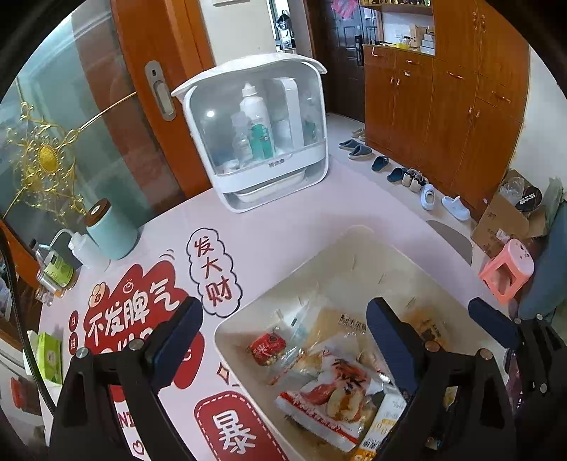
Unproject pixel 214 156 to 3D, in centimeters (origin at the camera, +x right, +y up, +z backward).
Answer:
(-12.3, 15.2, -36.4)

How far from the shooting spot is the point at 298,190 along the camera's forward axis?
0.494m

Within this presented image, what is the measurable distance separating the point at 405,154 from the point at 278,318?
190.9 cm

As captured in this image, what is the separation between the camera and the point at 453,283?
289 millimetres

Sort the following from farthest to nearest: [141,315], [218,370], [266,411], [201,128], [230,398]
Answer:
1. [141,315]
2. [201,128]
3. [218,370]
4. [230,398]
5. [266,411]

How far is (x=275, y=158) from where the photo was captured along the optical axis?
389 mm

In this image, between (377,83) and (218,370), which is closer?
(218,370)

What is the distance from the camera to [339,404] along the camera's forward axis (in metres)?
0.152

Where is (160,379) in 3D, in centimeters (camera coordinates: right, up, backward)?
(-4.8, -5.5, -6.3)

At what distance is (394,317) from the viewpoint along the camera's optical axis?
8.9cm

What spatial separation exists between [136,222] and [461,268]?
84.1 centimetres

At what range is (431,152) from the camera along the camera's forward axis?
133.1 centimetres

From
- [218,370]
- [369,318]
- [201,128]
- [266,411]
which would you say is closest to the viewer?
[369,318]

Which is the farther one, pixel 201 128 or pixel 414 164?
pixel 414 164

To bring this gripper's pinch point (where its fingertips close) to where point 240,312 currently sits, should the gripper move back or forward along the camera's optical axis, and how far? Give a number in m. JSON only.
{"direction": "forward", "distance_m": 0.110}

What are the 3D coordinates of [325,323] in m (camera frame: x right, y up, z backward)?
(0.058, -0.110, -0.269)

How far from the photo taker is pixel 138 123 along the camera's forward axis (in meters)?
0.389

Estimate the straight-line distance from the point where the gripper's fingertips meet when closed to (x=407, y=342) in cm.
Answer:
7.9

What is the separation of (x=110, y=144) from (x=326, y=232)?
0.569m

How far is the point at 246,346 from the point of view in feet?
0.876

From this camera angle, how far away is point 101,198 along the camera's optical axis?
45.2 cm

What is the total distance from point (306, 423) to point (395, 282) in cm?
22.7

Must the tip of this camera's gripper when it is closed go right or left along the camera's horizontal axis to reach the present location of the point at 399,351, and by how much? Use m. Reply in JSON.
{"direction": "right", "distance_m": 0.049}

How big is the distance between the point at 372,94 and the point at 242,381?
2156 mm

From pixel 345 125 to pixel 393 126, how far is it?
1.009 m

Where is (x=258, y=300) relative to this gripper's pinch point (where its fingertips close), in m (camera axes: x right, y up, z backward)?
(-0.027, -0.036, -0.118)

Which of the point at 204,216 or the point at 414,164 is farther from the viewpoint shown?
the point at 414,164
